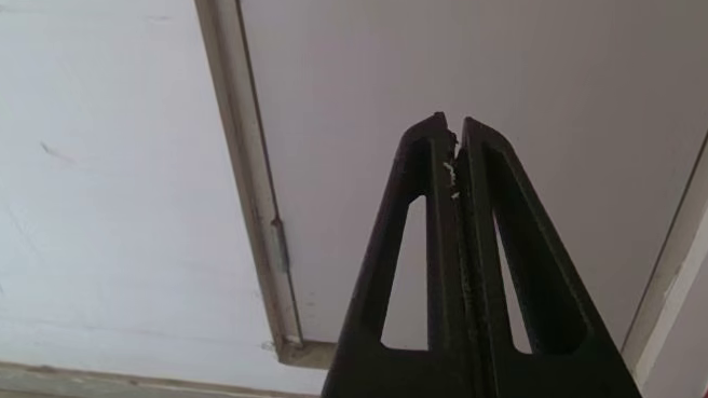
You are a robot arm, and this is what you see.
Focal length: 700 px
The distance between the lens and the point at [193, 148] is 83.0 cm.
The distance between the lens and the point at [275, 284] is 105.0 cm.
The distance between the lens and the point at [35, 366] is 130.0 cm.
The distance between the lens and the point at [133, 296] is 108.3 cm.
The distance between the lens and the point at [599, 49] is 68.5 cm.
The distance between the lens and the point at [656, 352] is 99.0 cm.
